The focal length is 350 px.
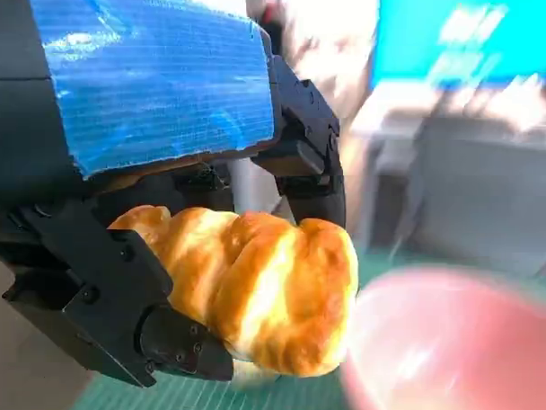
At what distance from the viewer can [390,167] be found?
1167mm

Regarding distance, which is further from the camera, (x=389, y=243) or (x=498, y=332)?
(x=389, y=243)

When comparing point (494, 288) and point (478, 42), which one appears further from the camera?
point (478, 42)

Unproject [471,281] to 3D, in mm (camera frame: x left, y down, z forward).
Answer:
(-183, 71, 321)

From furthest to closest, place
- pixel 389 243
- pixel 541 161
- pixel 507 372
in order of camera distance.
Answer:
1. pixel 389 243
2. pixel 541 161
3. pixel 507 372

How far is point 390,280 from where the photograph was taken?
31.5 cm

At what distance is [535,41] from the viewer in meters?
1.036

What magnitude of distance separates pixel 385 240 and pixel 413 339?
126.1 cm

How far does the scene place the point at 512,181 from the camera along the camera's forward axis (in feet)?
2.995

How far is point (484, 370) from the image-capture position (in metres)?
0.305

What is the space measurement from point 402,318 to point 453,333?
0.165 ft

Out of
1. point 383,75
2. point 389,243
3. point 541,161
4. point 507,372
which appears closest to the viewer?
point 507,372

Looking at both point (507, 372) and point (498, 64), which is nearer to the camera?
point (507, 372)

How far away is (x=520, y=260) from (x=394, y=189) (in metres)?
0.521

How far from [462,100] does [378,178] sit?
0.413 metres

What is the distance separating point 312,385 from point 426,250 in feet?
2.970

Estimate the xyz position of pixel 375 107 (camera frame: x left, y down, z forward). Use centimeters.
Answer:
(-36.0, -34.1, 123.0)

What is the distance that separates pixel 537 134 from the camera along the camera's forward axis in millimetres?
870

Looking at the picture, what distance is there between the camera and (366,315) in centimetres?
29.4

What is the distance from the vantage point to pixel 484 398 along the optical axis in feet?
0.965

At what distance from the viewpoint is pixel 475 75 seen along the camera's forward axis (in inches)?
43.40

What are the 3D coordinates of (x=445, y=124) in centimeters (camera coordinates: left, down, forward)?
(-45.2, -21.0, 91.6)

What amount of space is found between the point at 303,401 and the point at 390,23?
1.096 m
